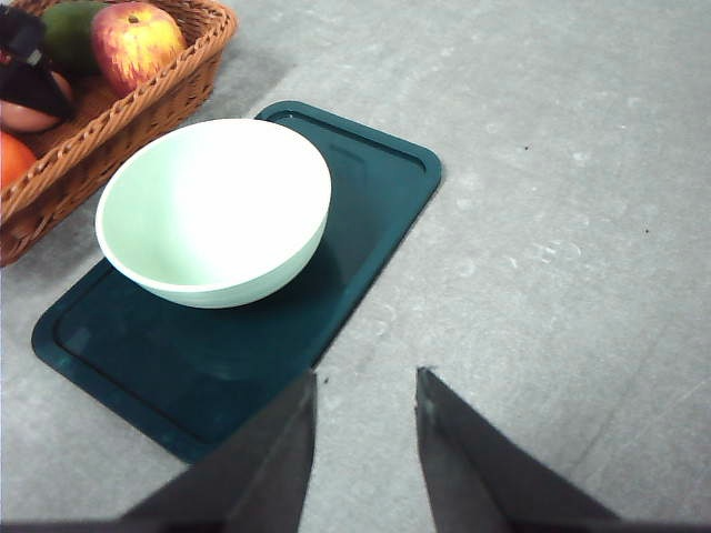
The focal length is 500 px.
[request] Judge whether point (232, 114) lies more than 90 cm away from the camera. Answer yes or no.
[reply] No
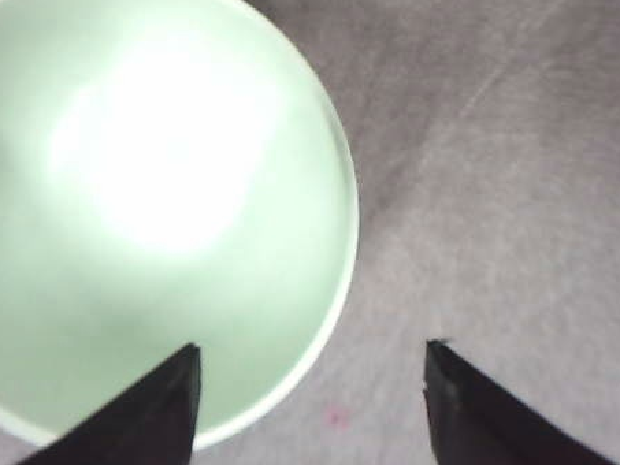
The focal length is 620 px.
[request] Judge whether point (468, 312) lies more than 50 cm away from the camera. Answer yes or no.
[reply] No
